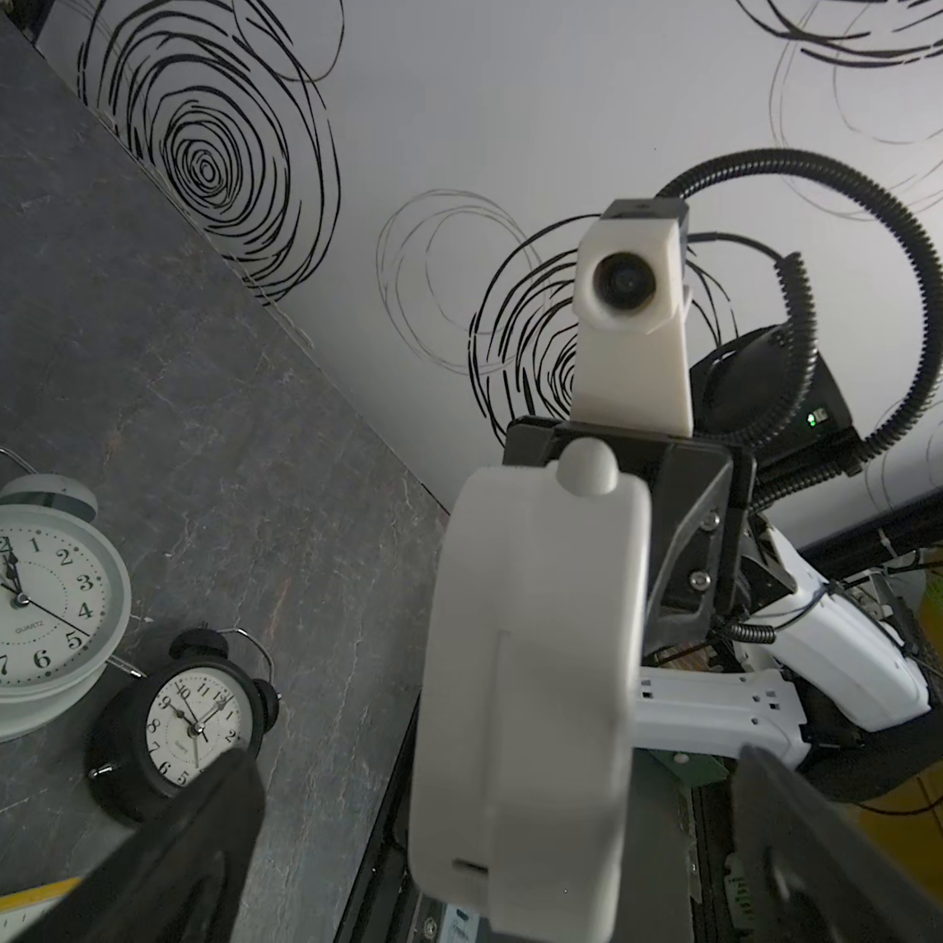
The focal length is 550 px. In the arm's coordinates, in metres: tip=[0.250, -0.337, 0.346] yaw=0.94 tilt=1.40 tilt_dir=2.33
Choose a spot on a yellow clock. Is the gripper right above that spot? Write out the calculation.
Yellow clock: pixel (18, 907)
Spot straight below the gripper: (496, 767)
Gap right in the image ≈ 0.007 m (measured parallel to the ground, though from here the point appears left of the landing spot)
Gap up in the image ≈ 0.023 m (measured parallel to the ground, though from here the point appears below the landing spot)
Image right, in the arm's axes = (cos(yaw), sin(yaw)) = (cos(0.94), sin(0.94)) = (0.590, 0.808)
Image up, in the arm's axes = (-sin(yaw), cos(yaw)) = (-0.808, 0.590)
Move = gap right × image right + gap up × image up = 0.007 × (0.590, 0.808) + 0.023 × (-0.808, 0.590) = (-0.014, 0.019) m
Target = tip + move = (0.250, -0.337) + (-0.014, 0.019) = (0.236, -0.318) m
Distance to move = √((-0.014)² + 0.019²) = 0.024 m
Lined up (within 0.02 m)? 0.024 ≥ 0.02, so no
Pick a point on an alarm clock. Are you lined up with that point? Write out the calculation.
Alarm clock: pixel (193, 711)
Spot straight below the gripper: (496, 767)
Gap right in the image ≈ 0.049 m (measured parallel to the ground, though from here the point appears left of the landing spot)
Gap up in the image ≈ 0.123 m
Image right, in the arm's axes = (cos(yaw), sin(yaw)) = (cos(0.94), sin(0.94)) = (0.590, 0.808)
Image up, in the arm's axes = (-sin(yaw), cos(yaw)) = (-0.808, 0.590)
Move = gap right × image right + gap up × image up = 0.049 × (0.590, 0.808) + 0.123 × (-0.808, 0.590) = (-0.070, 0.112) m
Target = tip + move = (0.250, -0.337) + (-0.070, 0.112) = (0.180, -0.225) m
Distance to move = √((-0.070)² + 0.112²) = 0.132 m
Lined up (within 0.02 m)? 0.132 ≥ 0.02, so no
